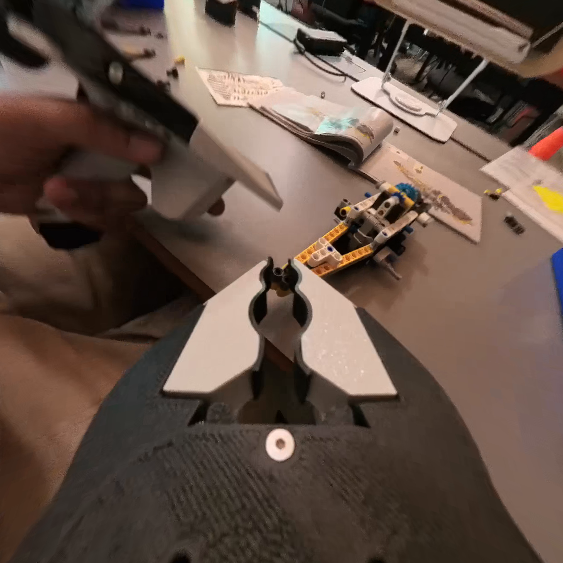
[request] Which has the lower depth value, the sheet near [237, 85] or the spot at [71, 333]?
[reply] spot at [71, 333]
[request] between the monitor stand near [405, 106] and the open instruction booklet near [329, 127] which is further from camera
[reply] monitor stand
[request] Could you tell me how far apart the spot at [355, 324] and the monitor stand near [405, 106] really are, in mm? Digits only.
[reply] 601
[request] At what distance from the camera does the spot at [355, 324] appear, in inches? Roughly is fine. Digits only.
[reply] 3
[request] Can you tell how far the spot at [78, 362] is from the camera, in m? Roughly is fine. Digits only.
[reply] 0.15
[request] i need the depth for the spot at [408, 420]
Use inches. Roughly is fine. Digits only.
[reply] 2
